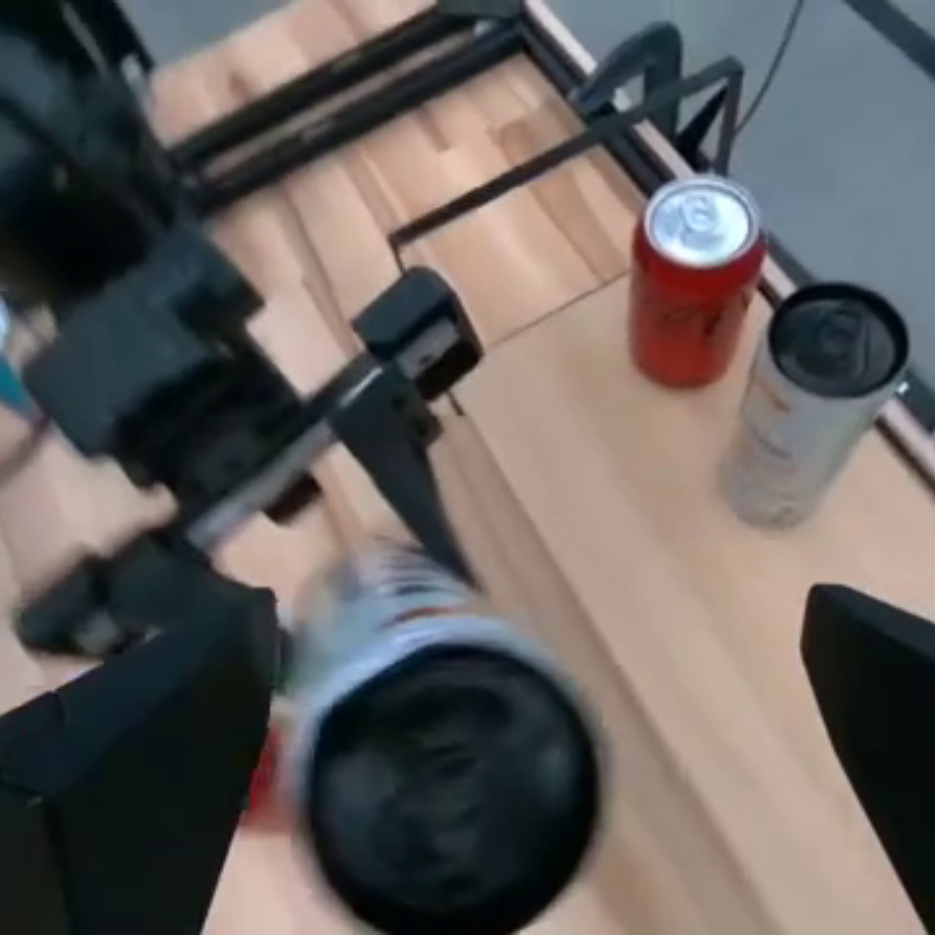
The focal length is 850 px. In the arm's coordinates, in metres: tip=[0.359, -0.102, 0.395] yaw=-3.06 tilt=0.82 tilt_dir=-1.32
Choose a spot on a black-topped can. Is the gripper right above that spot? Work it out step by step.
Black-topped can: at (440, 777)
Where the gripper would land: (576, 680)
Offset right in the picture ≈ -0.023 m
Offset up in the picture ≈ -0.015 m
Picture right, in the arm's axes = (cos(yaw), sin(yaw)) = (cos(-3.06), sin(-3.06)) = (-0.997, -0.082)
Picture up, in the arm's axes = (-sin(yaw), cos(yaw)) = (0.082, -0.997)
Move = offset right × picture right + offset up × picture up = -0.023 × (-0.997, -0.082) + (-0.015) × (0.082, -0.997) = (0.022, 0.017) m
New position = tip + move = (0.359, -0.102) + (0.022, 0.017) = (0.381, -0.085) m
Length of the move = √(0.022² + 0.017²) = 0.028 m
Lined up (within 0.02 m)? 0.028 ≥ 0.02, so no
